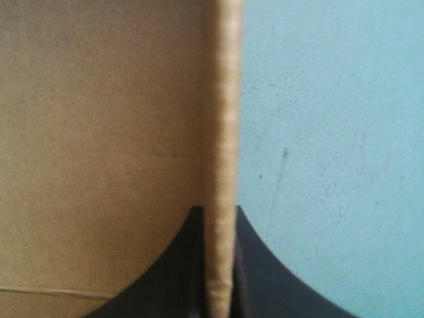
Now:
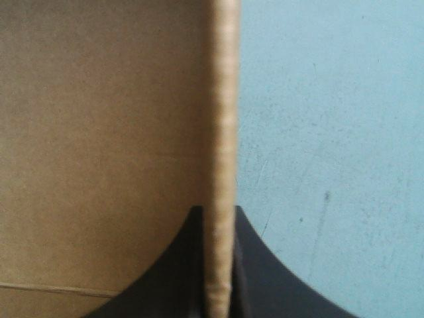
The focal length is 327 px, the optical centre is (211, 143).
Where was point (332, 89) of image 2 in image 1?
[290, 50]
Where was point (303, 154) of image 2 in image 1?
[262, 115]
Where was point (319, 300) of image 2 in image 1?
on the gripper
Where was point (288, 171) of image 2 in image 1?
[248, 132]
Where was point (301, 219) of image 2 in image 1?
[260, 175]
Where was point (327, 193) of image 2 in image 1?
[285, 150]
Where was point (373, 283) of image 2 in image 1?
[330, 230]
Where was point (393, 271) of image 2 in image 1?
[349, 219]
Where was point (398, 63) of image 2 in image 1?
[355, 21]
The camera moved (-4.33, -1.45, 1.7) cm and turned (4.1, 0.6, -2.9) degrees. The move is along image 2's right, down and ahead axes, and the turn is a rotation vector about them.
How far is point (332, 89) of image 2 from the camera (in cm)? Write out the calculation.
Match in image 1: (290, 50)
Lens distortion: small
Corrected for the turn = (290, 50) rotated by (-4.1, -0.6, 2.9) degrees = (289, 79)
Shift in x = 289 − 332 = -43 px
Pixels from centre = 289 − 211 = 78 px
Depth = (focal length × move right − pixels from centre × move ahead) / shift = (327 × (-4.33) − 78 × 1.7) / (-43) = (-1415.91 − 132.6) / (-43) = -1548.51 / (-43) = 36.0 cm
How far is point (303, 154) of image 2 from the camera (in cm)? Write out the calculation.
Match in image 1: (262, 115)
Lens distortion: small
Corrected for the turn = (262, 115) rotated by (-4.1, -0.6, 2.9) degrees = (259, 141)
Shift in x = 259 − 303 = -44 px
Pixels from centre = 259 − 211 = 48 px
Depth = (focal length × move right − pixels from centre × move ahead) / shift = (327 × (-4.33) − 48 × 1.7) / (-44) = (-1415.91 − 81.6) / (-44) = -1497.51 / (-44) = 34.0 cm
